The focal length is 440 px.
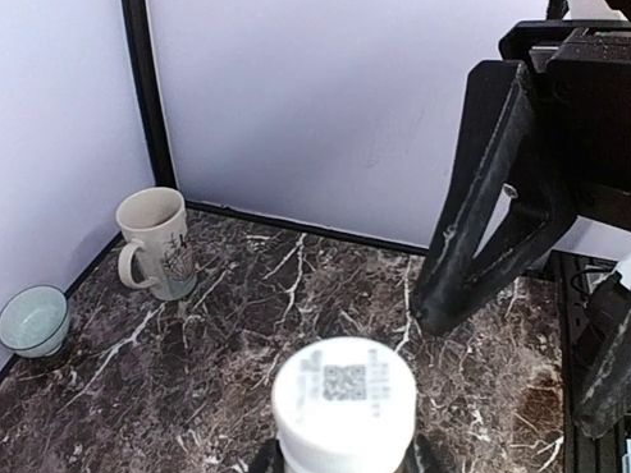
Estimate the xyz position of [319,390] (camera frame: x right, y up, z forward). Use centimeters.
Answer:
(0.1, -2.7, 7.3)

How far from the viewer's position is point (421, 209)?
70.7cm

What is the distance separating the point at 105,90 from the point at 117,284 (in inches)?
12.30

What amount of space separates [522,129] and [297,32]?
21.44 inches

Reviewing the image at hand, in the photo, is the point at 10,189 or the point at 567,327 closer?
the point at 10,189

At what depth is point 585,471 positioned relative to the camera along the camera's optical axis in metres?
0.378

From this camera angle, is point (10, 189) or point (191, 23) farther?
point (191, 23)

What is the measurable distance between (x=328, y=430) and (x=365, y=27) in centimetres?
57.9

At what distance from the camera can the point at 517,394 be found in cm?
47.1

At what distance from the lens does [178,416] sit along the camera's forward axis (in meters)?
0.465

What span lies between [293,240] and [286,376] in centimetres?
62.2

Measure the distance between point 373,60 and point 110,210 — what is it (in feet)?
1.640

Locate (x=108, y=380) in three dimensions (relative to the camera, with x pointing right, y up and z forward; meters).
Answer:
(-0.263, -0.182, 0.495)

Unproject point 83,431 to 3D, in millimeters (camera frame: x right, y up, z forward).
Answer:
(-276, -232, 439)

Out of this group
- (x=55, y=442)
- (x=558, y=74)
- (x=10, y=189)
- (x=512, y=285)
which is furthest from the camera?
(x=512, y=285)

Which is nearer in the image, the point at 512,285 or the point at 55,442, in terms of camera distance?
the point at 55,442

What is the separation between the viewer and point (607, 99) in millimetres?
97

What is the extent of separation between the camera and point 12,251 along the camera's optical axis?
0.516m

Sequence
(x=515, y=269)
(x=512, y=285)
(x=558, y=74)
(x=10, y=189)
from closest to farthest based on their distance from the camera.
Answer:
(x=558, y=74) → (x=515, y=269) → (x=10, y=189) → (x=512, y=285)

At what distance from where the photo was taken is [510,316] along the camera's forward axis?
56.4 centimetres

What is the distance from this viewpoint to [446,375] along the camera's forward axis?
0.501 meters

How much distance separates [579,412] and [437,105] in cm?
57.5

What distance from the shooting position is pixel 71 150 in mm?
594
